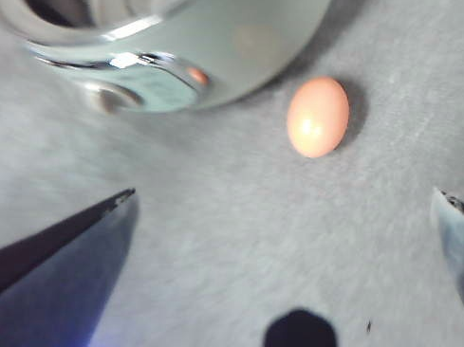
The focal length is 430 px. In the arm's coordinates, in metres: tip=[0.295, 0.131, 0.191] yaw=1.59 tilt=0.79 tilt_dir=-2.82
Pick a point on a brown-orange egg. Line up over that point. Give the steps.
Brown-orange egg: pixel (318, 114)
Where the gripper would land: (365, 247)
Offset right in the picture ≈ -0.022 m
Offset up in the picture ≈ 0.085 m
Picture right, in the arm's axes = (cos(yaw), sin(yaw)) = (cos(1.59), sin(1.59)) = (-0.019, 1.000)
Picture up, in the arm's axes = (-sin(yaw), cos(yaw)) = (-1.000, -0.019)
Move = offset right × picture right + offset up × picture up = -0.022 × (-0.019, 1.000) + 0.085 × (-1.000, -0.019) = (-0.085, -0.024) m
New position = tip + move = (0.295, 0.131) + (-0.085, -0.024) = (0.210, 0.107) m
Distance to move = √((-0.085)² + (-0.024)²) = 0.088 m
Lined up already (within 0.02 m)? 0.088 ≥ 0.02, so no
